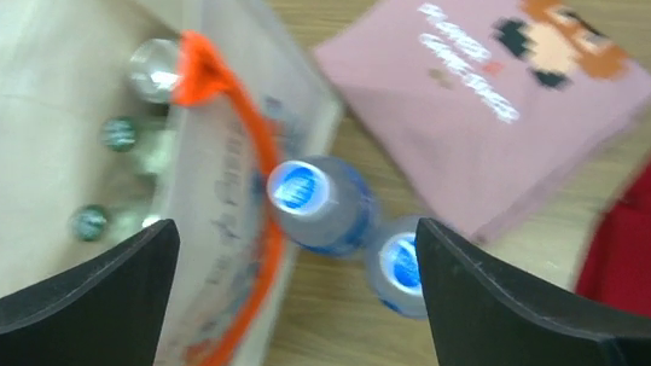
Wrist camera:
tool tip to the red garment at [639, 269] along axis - 0.09m.
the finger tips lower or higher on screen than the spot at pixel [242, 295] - Higher.
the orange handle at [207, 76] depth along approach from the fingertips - 0.11m.
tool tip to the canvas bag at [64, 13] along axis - 0.21m.
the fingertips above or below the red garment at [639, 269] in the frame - Above.
